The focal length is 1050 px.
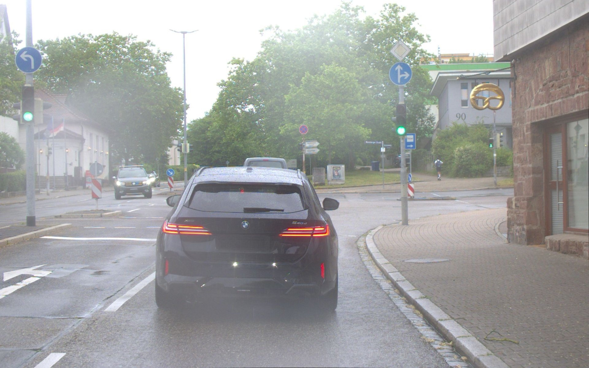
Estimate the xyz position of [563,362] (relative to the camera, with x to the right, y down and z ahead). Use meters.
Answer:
(2.04, 1.37, 7.93)

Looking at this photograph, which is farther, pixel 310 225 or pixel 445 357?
pixel 310 225

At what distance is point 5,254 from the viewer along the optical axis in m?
17.2

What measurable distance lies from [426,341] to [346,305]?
2.89 ft

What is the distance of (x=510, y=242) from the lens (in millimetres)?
19189

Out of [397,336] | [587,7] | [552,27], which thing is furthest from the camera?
[552,27]

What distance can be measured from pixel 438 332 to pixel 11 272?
279 inches

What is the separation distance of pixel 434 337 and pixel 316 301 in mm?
1144

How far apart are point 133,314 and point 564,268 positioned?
6632mm

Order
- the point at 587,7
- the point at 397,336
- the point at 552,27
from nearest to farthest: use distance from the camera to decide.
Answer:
the point at 397,336, the point at 587,7, the point at 552,27

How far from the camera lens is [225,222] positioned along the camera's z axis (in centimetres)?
990

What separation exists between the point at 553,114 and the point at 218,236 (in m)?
8.49

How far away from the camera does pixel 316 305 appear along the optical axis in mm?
9901

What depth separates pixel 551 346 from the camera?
848 cm

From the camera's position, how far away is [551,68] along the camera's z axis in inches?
662

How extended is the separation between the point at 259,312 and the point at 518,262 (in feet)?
20.4

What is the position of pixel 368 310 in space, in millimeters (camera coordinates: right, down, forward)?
(719, 1219, 9902)

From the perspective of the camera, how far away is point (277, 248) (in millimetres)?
9914

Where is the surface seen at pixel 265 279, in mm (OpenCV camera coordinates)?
(-250, 923, 9859)

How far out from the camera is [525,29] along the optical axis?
17.3 m

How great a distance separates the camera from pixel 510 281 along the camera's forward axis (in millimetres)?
13145

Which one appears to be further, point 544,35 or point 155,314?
point 544,35

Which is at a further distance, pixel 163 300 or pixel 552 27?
pixel 552 27
